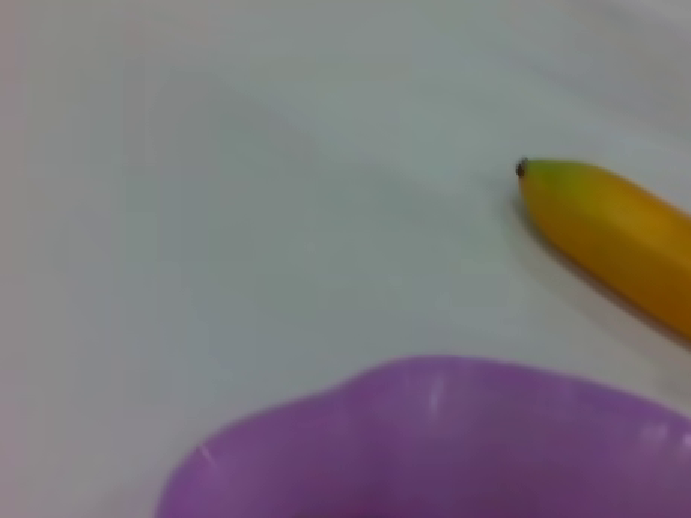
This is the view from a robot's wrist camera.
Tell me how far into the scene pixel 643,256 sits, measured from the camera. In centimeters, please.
~35.2cm
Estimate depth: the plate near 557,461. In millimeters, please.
~275mm
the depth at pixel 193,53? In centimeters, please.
~44.9cm
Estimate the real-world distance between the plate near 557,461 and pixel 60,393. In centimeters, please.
~16.3cm
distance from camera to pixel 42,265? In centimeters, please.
~34.7cm
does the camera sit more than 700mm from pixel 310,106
No
